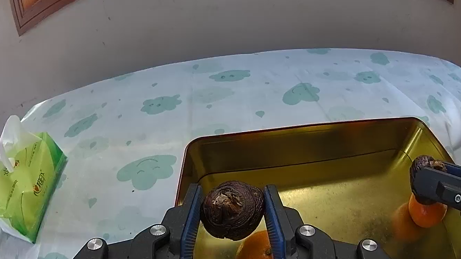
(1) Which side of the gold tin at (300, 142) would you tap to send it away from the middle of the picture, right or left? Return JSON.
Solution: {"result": "left"}
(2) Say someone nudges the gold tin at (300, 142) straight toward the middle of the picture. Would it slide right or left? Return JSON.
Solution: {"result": "left"}
